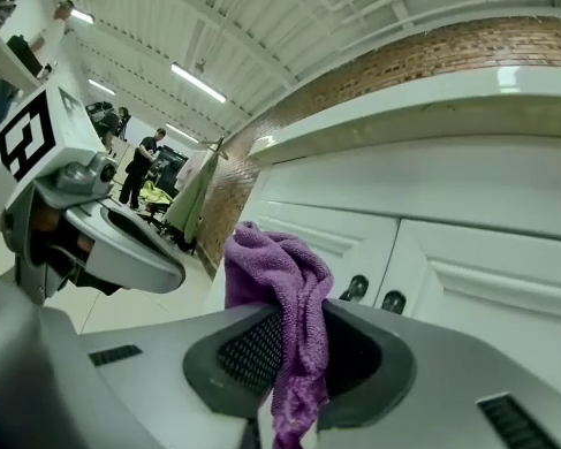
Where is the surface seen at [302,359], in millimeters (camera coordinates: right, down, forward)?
(10, 74, 82)

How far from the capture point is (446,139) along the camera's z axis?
114 millimetres

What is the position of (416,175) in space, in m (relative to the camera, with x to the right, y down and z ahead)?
(0.130, -0.046, 0.133)

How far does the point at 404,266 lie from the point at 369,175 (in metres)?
0.109

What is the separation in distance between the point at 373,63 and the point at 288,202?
61.04 inches

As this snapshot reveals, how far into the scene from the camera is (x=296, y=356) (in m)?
0.085

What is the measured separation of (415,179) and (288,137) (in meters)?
0.204

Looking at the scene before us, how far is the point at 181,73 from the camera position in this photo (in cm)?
214.1

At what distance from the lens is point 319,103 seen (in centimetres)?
128.6

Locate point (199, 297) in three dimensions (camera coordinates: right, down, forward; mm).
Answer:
(-568, 510, 1138)

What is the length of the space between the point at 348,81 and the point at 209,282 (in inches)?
82.01

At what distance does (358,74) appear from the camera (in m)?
1.017

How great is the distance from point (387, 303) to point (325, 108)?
146.4 cm

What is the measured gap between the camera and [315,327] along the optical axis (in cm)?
8.6

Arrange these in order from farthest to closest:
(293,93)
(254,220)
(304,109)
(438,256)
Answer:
(293,93)
(304,109)
(254,220)
(438,256)

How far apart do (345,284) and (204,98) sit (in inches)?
183.27

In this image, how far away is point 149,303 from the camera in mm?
793

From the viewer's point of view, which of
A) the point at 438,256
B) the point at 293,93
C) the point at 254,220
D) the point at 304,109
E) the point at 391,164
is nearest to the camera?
the point at 438,256

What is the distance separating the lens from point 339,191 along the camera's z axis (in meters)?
0.205

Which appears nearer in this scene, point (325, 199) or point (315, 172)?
point (325, 199)

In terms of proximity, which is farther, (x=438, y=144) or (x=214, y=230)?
(x=214, y=230)

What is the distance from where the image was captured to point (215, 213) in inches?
86.67
